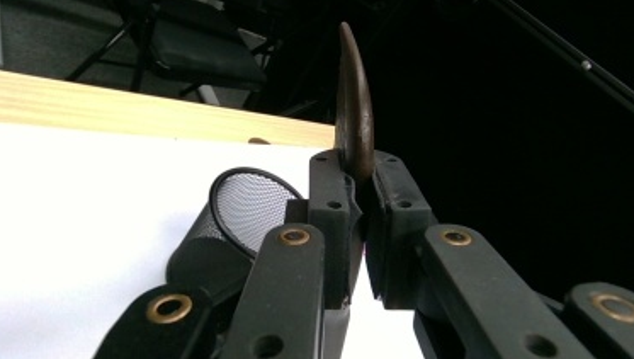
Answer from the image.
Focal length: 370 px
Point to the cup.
(249, 203)
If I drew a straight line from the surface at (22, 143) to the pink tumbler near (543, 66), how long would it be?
no pink tumbler in this image
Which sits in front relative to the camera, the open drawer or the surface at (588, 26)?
not visible
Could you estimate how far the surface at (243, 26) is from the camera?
2233 mm
